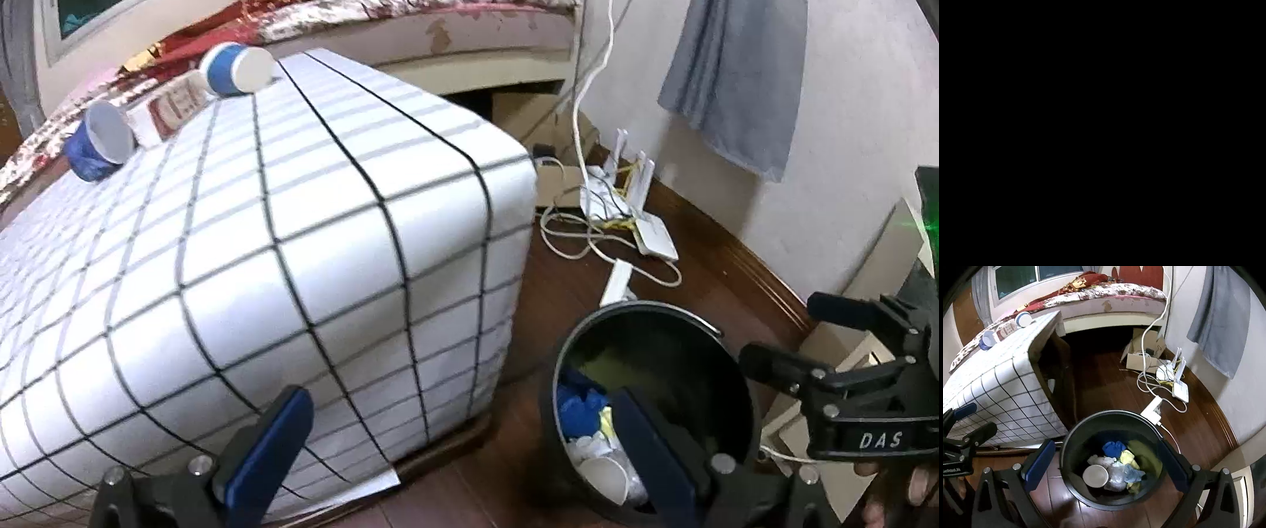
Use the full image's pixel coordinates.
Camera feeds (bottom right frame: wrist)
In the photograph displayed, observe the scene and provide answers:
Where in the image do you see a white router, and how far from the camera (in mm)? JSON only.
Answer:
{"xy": [1180, 387], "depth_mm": 615}

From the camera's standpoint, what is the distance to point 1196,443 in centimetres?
45.7

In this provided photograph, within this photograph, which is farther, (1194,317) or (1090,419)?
(1194,317)

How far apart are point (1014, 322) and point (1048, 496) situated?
724mm

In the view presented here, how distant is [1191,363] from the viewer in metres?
0.639

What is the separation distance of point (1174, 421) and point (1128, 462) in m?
0.320

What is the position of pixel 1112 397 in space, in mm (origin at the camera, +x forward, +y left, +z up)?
(650, -36, 39)

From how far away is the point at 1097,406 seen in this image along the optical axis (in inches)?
24.33

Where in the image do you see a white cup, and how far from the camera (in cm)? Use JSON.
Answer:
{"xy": [1095, 475], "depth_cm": 29.6}

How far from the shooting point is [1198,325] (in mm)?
339

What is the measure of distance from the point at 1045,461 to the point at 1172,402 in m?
0.665

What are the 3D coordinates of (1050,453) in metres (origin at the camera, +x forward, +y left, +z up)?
(0.095, 0.048, -0.043)

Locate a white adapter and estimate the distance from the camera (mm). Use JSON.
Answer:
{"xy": [1152, 409], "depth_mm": 520}

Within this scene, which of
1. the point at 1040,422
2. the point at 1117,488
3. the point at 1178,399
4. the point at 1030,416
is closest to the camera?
the point at 1030,416

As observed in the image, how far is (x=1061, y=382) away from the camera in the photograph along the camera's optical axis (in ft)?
2.031

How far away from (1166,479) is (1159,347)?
0.740 meters

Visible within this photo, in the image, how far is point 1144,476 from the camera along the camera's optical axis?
1.053 feet

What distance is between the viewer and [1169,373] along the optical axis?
696mm

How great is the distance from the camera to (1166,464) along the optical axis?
8.4cm

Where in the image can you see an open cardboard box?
(1141, 360)

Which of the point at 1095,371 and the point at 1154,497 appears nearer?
the point at 1154,497

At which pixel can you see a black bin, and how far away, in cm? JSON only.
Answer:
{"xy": [1110, 412], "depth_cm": 31.2}
